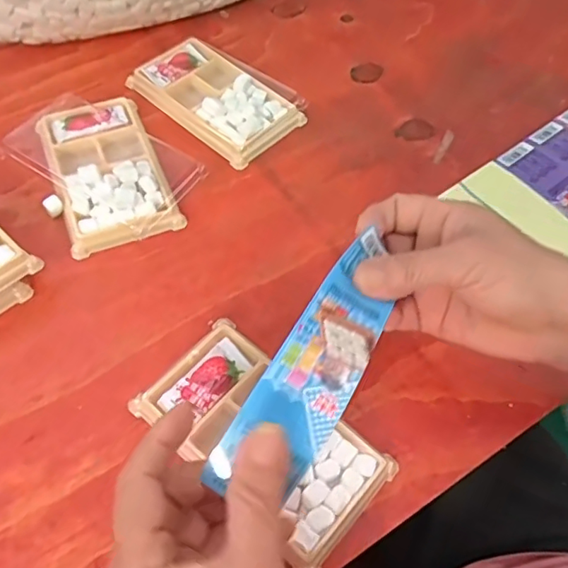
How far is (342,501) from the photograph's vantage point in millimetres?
284

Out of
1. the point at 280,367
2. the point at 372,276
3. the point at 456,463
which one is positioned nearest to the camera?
the point at 280,367

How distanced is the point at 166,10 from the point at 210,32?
43mm

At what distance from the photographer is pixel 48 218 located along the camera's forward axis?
1.237ft

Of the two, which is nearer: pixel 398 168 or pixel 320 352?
pixel 320 352

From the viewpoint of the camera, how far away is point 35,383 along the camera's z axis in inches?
12.46

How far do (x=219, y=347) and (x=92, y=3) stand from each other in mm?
313

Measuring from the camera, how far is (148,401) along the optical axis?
30.3cm

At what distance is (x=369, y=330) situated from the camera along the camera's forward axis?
26.1cm

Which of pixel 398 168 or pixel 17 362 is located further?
pixel 398 168

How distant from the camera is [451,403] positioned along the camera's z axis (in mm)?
329

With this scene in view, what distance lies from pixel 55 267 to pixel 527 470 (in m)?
0.351

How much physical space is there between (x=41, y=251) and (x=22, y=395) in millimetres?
103

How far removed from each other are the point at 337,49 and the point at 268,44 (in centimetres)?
6.3

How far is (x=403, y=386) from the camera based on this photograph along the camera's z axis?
33.2 cm

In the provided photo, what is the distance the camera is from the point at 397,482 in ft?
0.984

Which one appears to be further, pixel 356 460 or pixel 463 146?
pixel 463 146

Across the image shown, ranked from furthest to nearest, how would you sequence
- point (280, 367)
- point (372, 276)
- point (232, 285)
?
point (232, 285), point (372, 276), point (280, 367)

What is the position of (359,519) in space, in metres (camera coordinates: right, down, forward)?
(0.042, 0.129, 0.291)

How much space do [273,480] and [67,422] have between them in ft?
0.533

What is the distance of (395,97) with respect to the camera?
465 millimetres

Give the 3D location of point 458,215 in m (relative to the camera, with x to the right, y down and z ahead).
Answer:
(0.092, -0.036, 0.286)

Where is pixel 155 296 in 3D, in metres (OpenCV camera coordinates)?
(-0.086, 0.008, 0.354)
